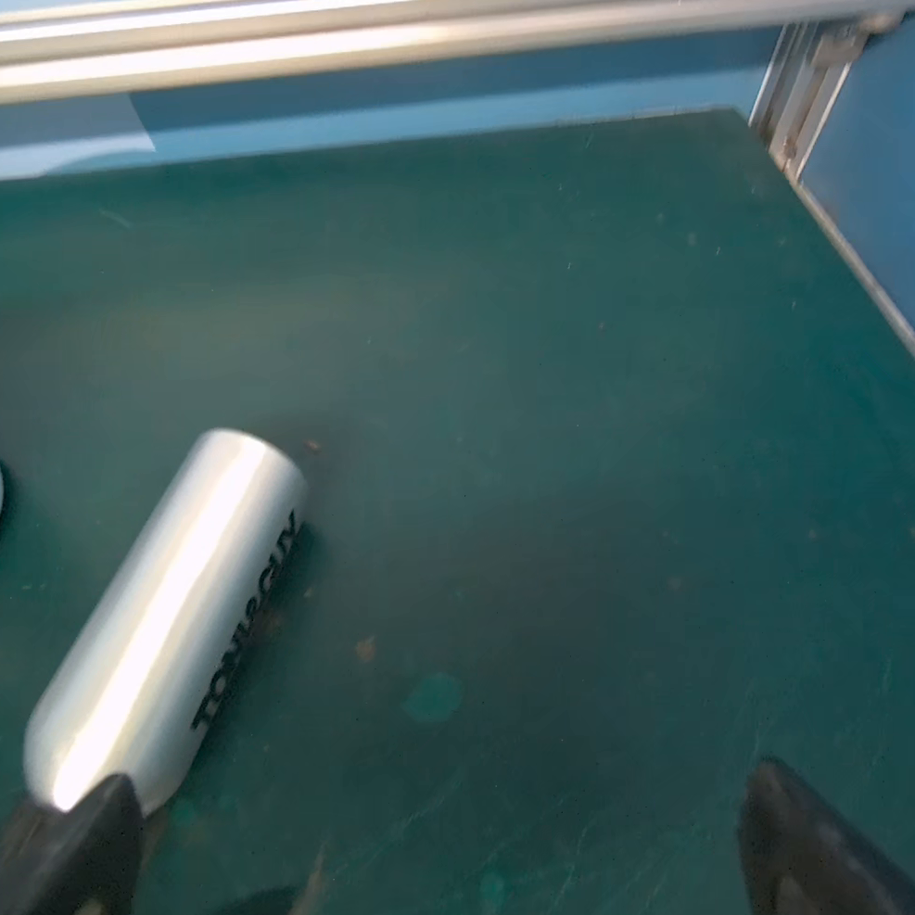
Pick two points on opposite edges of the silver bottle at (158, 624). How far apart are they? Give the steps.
Real span ≈ 4.5 cm
Opposite edges: (104, 595), (234, 666)
Span in the image = sqrt((234 - 104)^2 + (666 - 595)^2) = 148 px
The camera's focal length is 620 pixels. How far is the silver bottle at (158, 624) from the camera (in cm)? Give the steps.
Distance from the camera = focal length * real span / span in the image = 620 * 4.5 / 148 = 18.9 cm
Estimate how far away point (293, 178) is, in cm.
37.8
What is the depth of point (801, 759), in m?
0.199
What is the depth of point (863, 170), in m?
0.358
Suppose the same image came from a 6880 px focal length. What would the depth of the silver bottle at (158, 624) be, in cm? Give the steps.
Distance from the camera = focal length * real span / span in the image = 6880 * 4.5 / 148 = 209.2 cm
